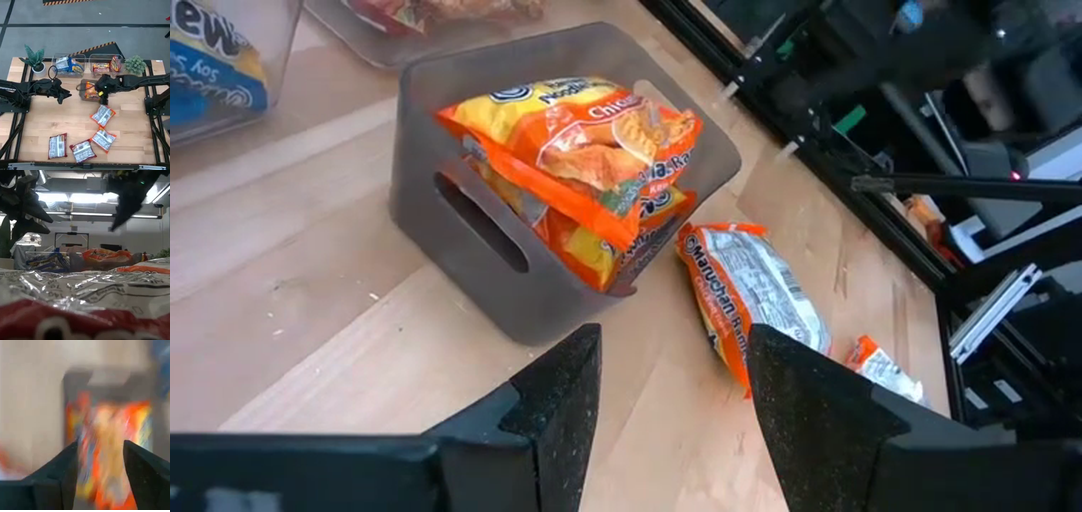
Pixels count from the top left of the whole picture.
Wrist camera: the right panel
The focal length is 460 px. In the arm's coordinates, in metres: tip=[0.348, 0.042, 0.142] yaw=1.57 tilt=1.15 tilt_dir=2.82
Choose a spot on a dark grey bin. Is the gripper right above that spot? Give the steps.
Dark grey bin: at (478, 271)
Going straight down, the gripper lands at: (462, 481)
Error right in the image ≈ -0.025 m, after correcting for the viewing angle (in raw pixels, the point is right of the landing spot)
Error up in the image ≈ 0.085 m
Image right, in the arm's axes = (cos(yaw), sin(yaw)) = (cos(1.57), sin(1.57)) = (0.001, 1.000)
Image up, in the arm's axes = (-sin(yaw), cos(yaw)) = (-1.000, 0.001)
Move = error right × image right + error up × image up = -0.025 × (0.001, 1.000) + 0.085 × (-1.000, 0.001) = (-0.085, -0.025) m
New position = tip + move = (0.348, 0.042) + (-0.085, -0.025) = (0.263, 0.017) m
Length of the move = √((-0.085)² + (-0.025)²) = 0.089 m
Lined up (within 0.02 m)? 0.089 ≥ 0.02, so no
